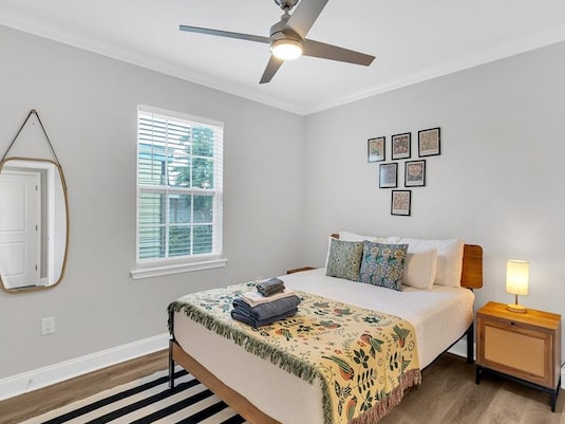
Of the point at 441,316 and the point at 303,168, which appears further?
the point at 303,168

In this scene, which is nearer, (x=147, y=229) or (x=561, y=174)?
(x=561, y=174)

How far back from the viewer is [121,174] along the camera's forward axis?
9.80ft

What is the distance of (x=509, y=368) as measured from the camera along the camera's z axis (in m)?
2.22

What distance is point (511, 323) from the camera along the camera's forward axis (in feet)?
7.28

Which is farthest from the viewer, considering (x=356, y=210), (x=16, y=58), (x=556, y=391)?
(x=356, y=210)

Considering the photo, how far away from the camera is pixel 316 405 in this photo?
141 cm

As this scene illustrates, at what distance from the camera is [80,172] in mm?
2785

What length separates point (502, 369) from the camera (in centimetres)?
226

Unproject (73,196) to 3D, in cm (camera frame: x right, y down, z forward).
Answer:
(-168, -13, 275)

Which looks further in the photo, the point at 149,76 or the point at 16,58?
the point at 149,76

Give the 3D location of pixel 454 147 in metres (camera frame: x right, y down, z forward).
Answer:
(1.63, -0.61, 2.97)

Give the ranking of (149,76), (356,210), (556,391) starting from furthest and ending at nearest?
1. (356,210)
2. (149,76)
3. (556,391)

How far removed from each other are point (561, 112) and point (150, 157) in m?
3.49

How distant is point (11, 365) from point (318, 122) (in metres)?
3.83

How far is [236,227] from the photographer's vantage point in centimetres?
380

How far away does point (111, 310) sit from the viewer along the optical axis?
2936mm

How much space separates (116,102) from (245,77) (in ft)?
4.13

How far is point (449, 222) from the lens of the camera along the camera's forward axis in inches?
119

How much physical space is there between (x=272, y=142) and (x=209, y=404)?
2927 mm

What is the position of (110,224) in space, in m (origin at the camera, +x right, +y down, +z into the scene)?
(-1.49, 0.11, 2.93)

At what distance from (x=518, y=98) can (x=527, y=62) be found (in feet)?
0.92

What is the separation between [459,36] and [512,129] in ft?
2.89
